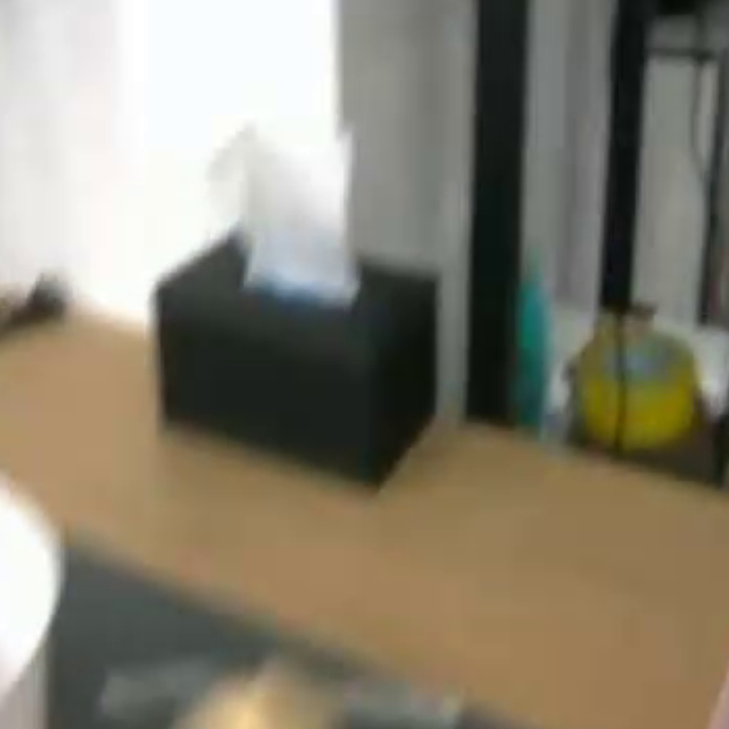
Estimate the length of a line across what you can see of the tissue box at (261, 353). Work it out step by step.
True size ≈ 22.6 cm
Opposite edges: (158, 335), (434, 384)
Size in pixels = sqrt((434 - 158)^2 + (384 - 335)^2) = 280 px
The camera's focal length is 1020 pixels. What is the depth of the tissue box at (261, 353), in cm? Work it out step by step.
Distance = focal length * true size / size in pixels = 1020 * 22.6 / 280 = 82.3 cm
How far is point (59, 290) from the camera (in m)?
1.048
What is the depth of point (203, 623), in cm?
65.5
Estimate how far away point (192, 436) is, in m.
0.841
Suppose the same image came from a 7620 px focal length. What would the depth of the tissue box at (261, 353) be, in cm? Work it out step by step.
Distance = focal length * true size / size in pixels = 7620 * 22.6 / 280 = 615.0 cm
